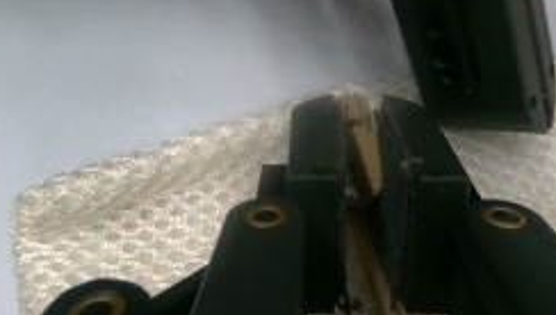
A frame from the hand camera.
point (475, 165)/point (249, 76) closer to camera: Point (475, 165)
front-most of point (270, 81), point (370, 224): Point (370, 224)
camera-to-point (336, 135) distance: 8 centimeters
point (386, 279) camera distance: 9 centimeters
point (247, 126) distance from viewpoint: 10 centimeters
